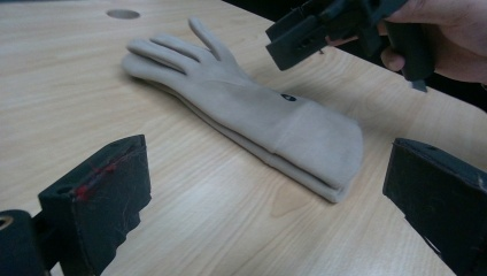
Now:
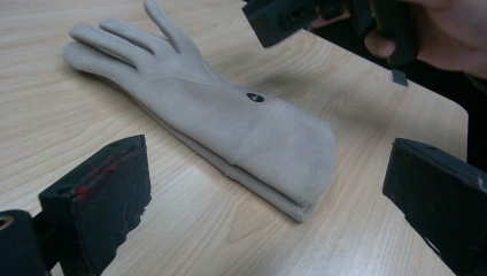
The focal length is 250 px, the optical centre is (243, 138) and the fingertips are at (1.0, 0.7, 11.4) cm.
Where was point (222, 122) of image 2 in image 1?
[261, 118]
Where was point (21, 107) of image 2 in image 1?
[91, 106]
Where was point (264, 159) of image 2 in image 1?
[300, 148]
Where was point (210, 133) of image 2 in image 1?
[251, 127]
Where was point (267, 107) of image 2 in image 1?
[299, 105]
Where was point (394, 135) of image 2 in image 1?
[413, 135]
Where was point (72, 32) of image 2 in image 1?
[129, 46]
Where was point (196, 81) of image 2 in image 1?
[237, 83]
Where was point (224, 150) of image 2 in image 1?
[264, 140]
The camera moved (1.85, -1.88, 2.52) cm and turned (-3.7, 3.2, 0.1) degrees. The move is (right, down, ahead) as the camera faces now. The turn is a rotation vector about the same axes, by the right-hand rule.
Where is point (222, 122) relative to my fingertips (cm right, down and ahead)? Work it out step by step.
Match in image 1: (261, 118)
Lens distortion: small
Corrected for the turn = (261, 118) rotated by (3.7, -3.2, -0.1) degrees = (247, 102)
Disparity in x = 247 - 222 = 25 px
Pixels from centre = 247 - 243 = 4 px
Depth = (focal length * move right - pixels from centre * move ahead) / disparity = (250 * 1.85 - 4 * 2.52) / 25 = (462.5 - 10.08) / 25 = 452.42 / 25 = 18.1 cm
Right of the camera = (x - centre x) * depth / focal length = (222 - 243) * 18.1 / 250 = -1.5 cm
Down from the camera = (y - centre y) * depth / focal length = (122 - 138) * 18.1 / 250 = -1.2 cm
From the fingertips = (right, down, depth) - fingertips = (-1.5, -1.2, 18.1) - (1.0, 0.7, 11.4) = (-2.5, -1.9, 6.7) cm
Would closing now pinch that exact spot? no
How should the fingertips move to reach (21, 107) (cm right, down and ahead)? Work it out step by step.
Match in image 1: (91, 106)
Lens distortion: small
Corrected for the turn = (91, 106) rotated by (3.7, -3.2, -0.1) degrees = (69, 88)
Disparity in x = 69 - 21 = 48 px
Pixels from centre = 69 - 243 = -174 px
Depth = (focal length * move right - pixels from centre * move ahead) / disparity = (250 * 1.85 - (-174) * 2.52) / 48 = (462.5 - (-438.48)) / 48 = 900.98 / 48 = 18.8 cm
Right of the camera: about -16.9 cm
Down from the camera: about -2.3 cm
From the fingertips = (right, down, depth) - fingertips = (-16.9, -2.3, 18.8) - (1.0, 0.7, 11.4) = (-17.9, -3.0, 7.4) cm
Would closing now pinch that exact spot? no
